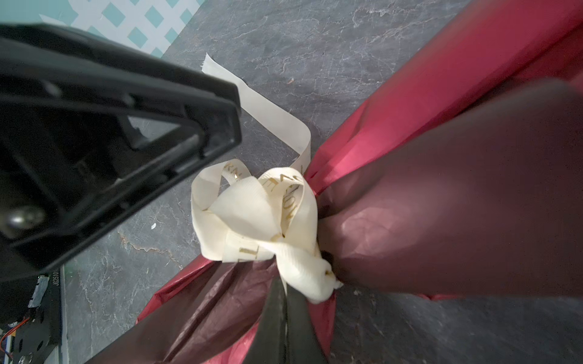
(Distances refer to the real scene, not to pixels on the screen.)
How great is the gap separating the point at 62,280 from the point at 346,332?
301mm

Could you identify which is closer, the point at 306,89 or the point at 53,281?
the point at 306,89

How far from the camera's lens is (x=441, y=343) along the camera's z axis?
0.100 m

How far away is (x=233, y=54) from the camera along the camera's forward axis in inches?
10.60

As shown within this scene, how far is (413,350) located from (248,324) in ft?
0.275

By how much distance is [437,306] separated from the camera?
0.106m

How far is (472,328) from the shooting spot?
98 millimetres

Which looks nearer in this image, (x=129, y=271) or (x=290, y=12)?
(x=129, y=271)

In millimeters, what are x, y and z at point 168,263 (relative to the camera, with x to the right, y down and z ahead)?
(-103, 73, 179)

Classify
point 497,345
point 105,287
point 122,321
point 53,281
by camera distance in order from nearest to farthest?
point 497,345 → point 122,321 → point 105,287 → point 53,281

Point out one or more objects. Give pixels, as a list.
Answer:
- cream ribbon (252,214)

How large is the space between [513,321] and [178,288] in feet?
0.606

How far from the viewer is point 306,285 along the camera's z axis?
0.077m

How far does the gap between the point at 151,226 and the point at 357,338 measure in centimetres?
20.0

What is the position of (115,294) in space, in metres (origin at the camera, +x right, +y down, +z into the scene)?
(-0.158, 0.104, 0.189)

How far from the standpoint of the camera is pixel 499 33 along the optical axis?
83 millimetres

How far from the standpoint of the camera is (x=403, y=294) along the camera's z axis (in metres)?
0.112

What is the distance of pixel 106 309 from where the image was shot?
7.33 inches
